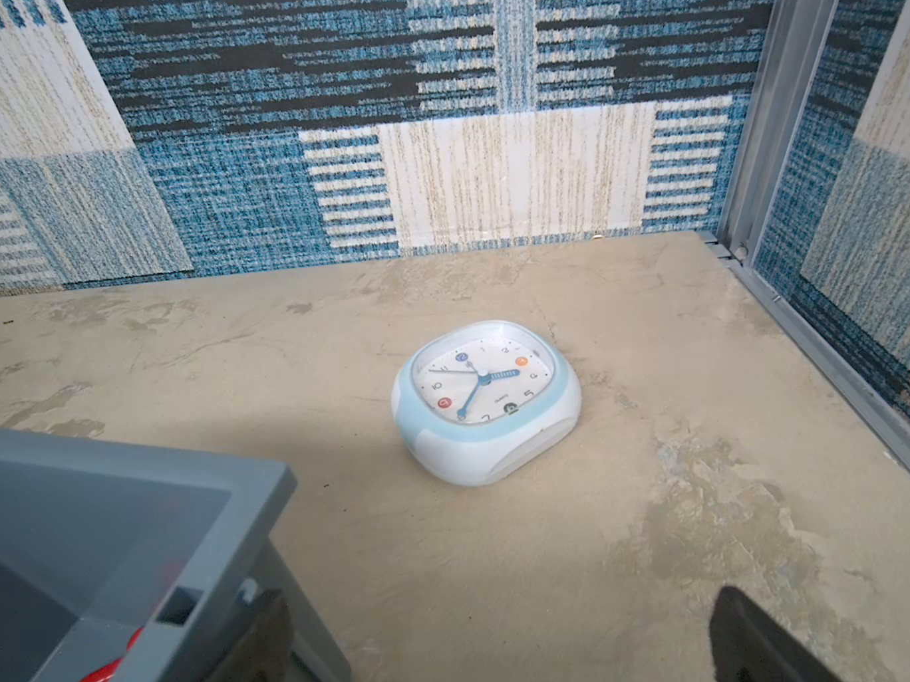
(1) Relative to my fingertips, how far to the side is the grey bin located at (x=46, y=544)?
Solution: 162 mm to the left or so.
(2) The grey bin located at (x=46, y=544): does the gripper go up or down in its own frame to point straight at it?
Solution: You'd move down.
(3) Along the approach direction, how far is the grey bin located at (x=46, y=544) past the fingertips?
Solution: 51 mm along the approach axis.
